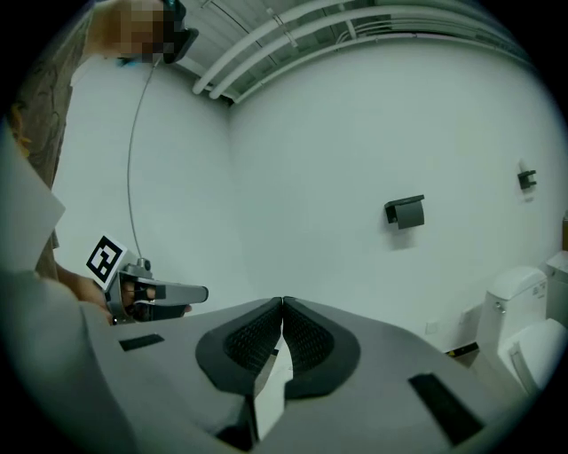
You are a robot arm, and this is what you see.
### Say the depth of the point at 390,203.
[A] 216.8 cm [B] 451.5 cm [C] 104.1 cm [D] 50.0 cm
D

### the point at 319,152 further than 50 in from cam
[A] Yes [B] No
B

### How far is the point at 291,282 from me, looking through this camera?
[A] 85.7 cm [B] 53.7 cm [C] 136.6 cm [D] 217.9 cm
A

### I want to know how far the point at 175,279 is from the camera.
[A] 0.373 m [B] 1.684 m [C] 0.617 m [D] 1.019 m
C

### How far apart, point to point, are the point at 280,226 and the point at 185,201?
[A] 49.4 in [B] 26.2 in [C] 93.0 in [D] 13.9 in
B

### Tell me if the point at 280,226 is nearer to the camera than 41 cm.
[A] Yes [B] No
B

